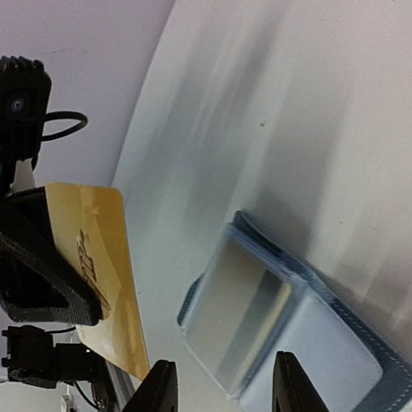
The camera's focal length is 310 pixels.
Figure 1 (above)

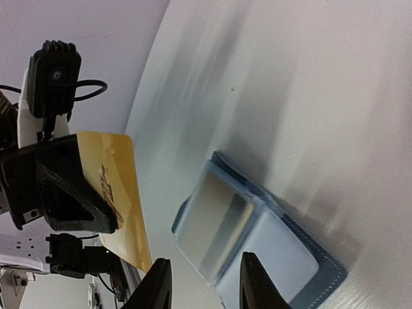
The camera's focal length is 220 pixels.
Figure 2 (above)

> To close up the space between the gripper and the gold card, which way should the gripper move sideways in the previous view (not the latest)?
left
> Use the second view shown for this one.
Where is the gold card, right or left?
left
